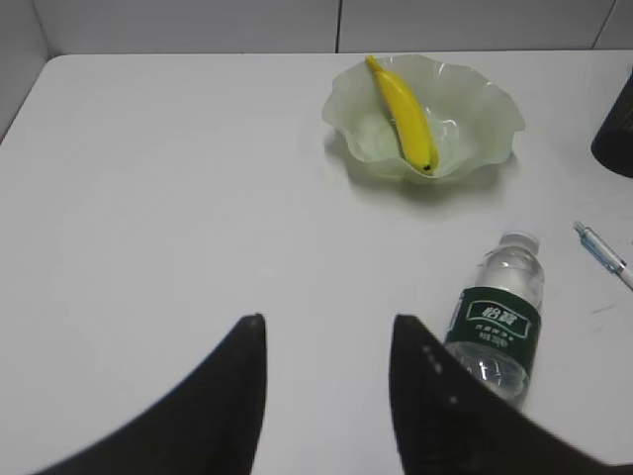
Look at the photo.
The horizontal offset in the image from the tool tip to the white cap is 16.4 centimeters to the right.
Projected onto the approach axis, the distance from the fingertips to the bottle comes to 19.5 centimeters.
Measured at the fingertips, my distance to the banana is 40.3 centimeters.
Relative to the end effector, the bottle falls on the right.
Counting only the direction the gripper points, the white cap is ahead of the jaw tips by 28.8 centimeters.
